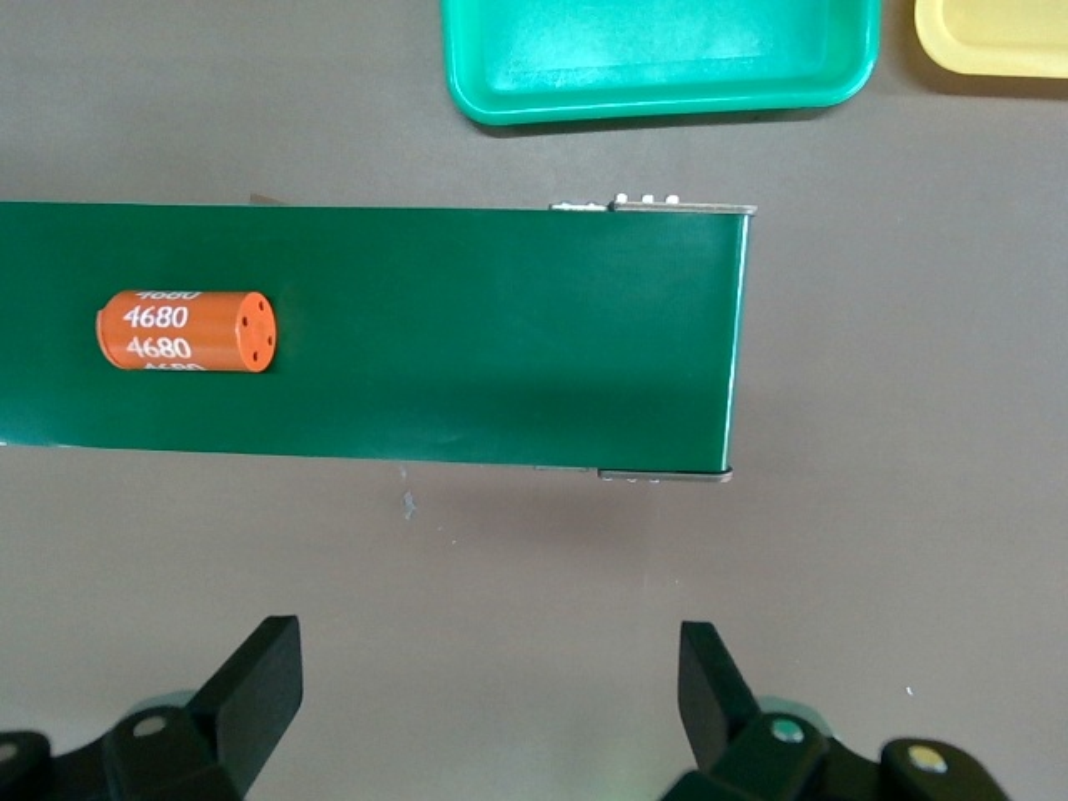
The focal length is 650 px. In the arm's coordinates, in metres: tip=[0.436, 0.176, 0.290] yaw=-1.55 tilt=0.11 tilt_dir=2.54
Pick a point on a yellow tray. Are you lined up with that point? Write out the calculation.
Yellow tray: at (977, 37)
Where the gripper would land: (539, 427)
Error right in the image ≈ 0.263 m
Error up in the image ≈ 0.225 m
Image right, in the arm's axes = (cos(yaw), sin(yaw)) = (cos(-1.55), sin(-1.55)) = (0.021, -1.000)
Image up, in the arm's axes = (-sin(yaw), cos(yaw)) = (1.000, 0.021)
Move = error right × image right + error up × image up = 0.263 × (0.021, -1.000) + 0.225 × (1.000, 0.021) = (0.231, -0.258) m
Goal = tip + move = (0.436, 0.176) + (0.231, -0.258) = (0.667, -0.082) m
Length of the move = √(0.231² + (-0.258)²) = 0.346 m
Lined up (within 0.02 m)? 0.346 ≥ 0.02, so no
